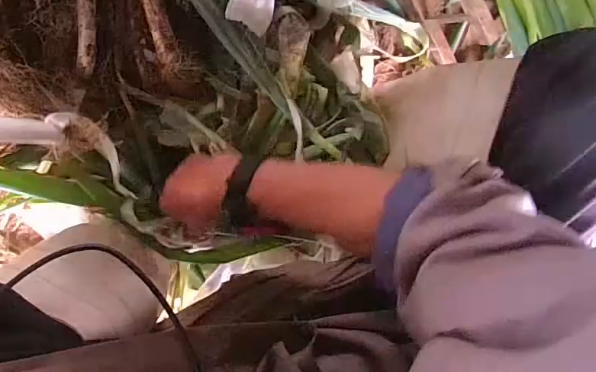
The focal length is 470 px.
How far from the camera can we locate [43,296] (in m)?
0.37

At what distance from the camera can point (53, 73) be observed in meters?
0.52

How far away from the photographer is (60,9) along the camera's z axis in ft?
1.63

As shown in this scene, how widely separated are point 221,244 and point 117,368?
30.7 centimetres

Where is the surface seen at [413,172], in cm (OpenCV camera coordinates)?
(9.2, -1.0, 36.3)

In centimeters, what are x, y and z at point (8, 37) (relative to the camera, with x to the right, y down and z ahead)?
(-34.9, -18.5, 47.8)

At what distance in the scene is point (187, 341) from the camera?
341 mm

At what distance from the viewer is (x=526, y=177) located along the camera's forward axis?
404 mm

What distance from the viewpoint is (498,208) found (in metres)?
0.30

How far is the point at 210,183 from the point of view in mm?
461

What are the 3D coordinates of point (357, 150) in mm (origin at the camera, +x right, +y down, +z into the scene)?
(76, -43, 586)

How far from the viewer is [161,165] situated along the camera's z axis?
59.3 cm

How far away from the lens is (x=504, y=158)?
0.43 metres

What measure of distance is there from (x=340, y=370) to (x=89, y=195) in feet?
1.20
